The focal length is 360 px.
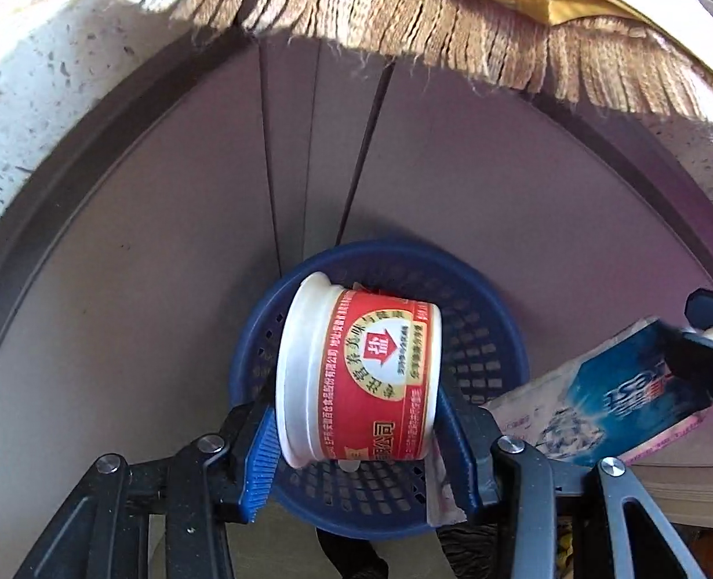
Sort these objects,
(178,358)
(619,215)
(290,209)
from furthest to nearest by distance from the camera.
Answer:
(290,209) > (178,358) > (619,215)

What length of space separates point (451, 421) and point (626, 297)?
17.9cm

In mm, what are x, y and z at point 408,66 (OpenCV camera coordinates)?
(27, -117, 160)

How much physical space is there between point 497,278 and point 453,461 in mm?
209

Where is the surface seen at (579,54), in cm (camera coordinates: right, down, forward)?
(6.4, -6.8, 7.1)

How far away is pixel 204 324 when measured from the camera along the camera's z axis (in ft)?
0.891

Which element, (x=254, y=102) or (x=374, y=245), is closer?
(x=254, y=102)

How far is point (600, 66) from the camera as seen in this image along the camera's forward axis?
0.071 metres

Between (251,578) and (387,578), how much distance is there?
26.9cm

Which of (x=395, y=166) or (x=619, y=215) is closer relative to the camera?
(x=619, y=215)

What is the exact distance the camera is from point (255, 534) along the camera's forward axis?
55.0 cm

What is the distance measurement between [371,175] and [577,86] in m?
0.189

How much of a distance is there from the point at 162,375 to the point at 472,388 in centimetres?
28.6

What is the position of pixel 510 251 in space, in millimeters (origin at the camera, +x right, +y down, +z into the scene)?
(107, -26, 231)

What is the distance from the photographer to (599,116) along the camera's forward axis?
113mm

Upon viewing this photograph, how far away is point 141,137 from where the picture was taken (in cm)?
10.5

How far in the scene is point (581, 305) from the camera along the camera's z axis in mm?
222

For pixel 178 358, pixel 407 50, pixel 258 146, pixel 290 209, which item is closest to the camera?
pixel 407 50

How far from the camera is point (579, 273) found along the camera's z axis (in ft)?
0.659

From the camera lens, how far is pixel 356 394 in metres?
0.101

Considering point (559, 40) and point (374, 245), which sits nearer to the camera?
point (559, 40)

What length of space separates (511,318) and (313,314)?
21.6 centimetres

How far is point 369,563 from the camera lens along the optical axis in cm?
50.4
